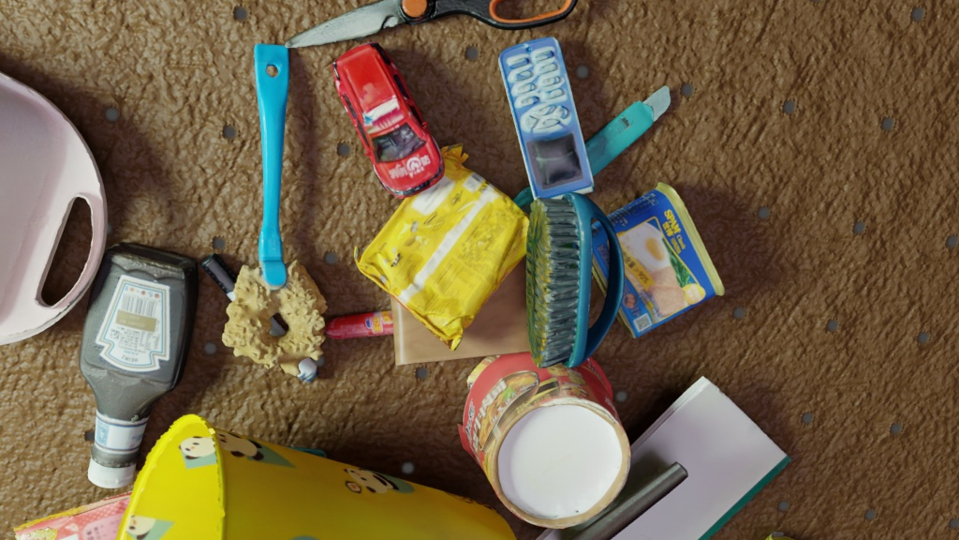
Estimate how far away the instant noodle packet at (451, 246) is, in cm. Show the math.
Edge pixels: (497, 189), (402, 307)
Physical span ≈ 11.8 cm
Span in the image = √((497 − 402)² + (307 − 189)²) = 151 px
Focal length ≈ 860 px
Depth = focal length × physical span ÷ span in the image = 860 × 11.8 ÷ 151 = 67.2 cm
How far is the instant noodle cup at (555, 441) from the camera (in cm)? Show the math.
Edge pixels: (528, 352), (529, 524)
Physical span ≈ 13.9 cm
Span in the image = √((529 − 528)² + (524 − 352)²) = 172 px
Depth = focal length × physical span ÷ span in the image = 860 × 13.9 ÷ 172 = 69.5 cm
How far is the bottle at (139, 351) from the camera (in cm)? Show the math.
Edge pixels: (153, 247), (107, 488)
Physical span ≈ 19.5 cm
Span in the image = √((153 − 107)² + (488 − 247)²) = 245 px
Depth = focal length × physical span ÷ span in the image = 860 × 19.5 ÷ 245 = 68.4 cm
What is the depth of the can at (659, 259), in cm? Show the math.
Edge pixels: (622, 206), (676, 316)
Physical span ≈ 10.0 cm
Span in the image = √((676 − 622)² + (316 − 206)²) = 123 px
Depth = focal length × physical span ÷ span in the image = 860 × 10.0 ÷ 123 = 69.9 cm
